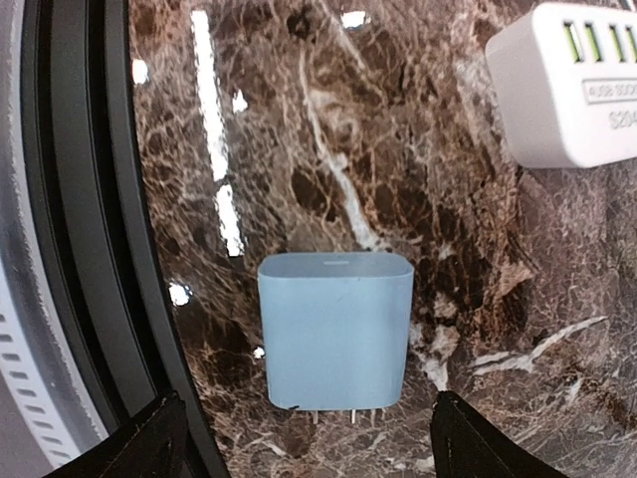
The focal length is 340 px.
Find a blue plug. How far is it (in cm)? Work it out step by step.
Pixel: (335, 330)
Endpoints: (263, 332), (408, 332)
Size in the image = 408 - 263 = 145 px
Actual size ≈ 3.9 cm
Depth = focal length × actual size / size in the image = 340 × 3.9 / 145 = 9.1 cm
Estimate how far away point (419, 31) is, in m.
0.09
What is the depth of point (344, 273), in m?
0.09
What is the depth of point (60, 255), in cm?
11.4
